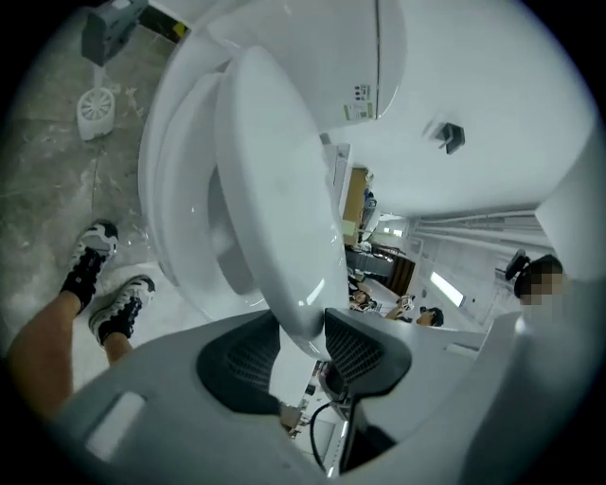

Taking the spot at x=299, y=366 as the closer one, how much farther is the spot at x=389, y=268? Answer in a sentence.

Relative to the camera, the spot at x=389, y=268 is deeper than the spot at x=299, y=366 by 233 centimetres.

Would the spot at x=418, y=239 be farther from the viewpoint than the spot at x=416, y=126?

yes

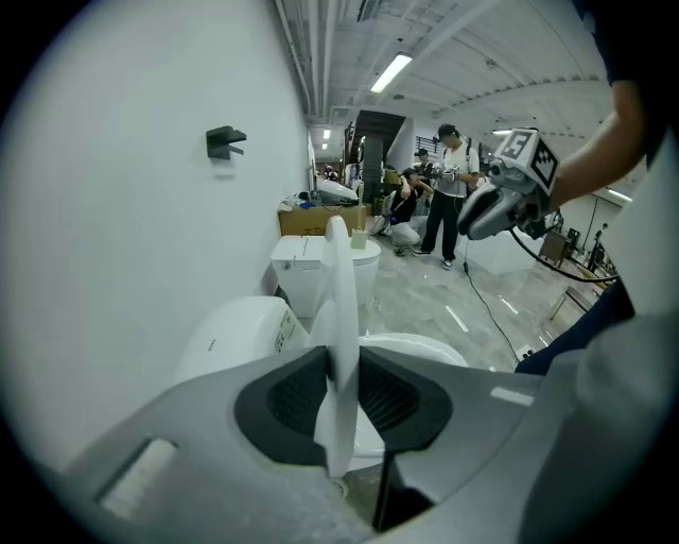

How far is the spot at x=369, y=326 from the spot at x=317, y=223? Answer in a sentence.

The actual distance between the spot at x=369, y=326 and the spot at x=317, y=223 is close to 100 centimetres.

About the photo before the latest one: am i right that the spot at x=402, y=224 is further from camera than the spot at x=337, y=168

yes

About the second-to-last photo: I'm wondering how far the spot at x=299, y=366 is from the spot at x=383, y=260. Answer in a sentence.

The spot at x=383, y=260 and the spot at x=299, y=366 sit about 366 centimetres from each other.

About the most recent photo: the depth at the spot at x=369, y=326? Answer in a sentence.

Looking through the camera, the spot at x=369, y=326 is about 109 centimetres away.

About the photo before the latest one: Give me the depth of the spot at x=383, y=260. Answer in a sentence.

In camera coordinates, the spot at x=383, y=260 has a depth of 406 centimetres.

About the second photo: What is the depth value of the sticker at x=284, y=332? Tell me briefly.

The depth of the sticker at x=284, y=332 is 37 centimetres.

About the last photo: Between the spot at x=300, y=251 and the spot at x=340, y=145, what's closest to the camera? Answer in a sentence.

Comparing the spot at x=300, y=251 with the spot at x=340, y=145, the nearer to the camera is the spot at x=300, y=251.

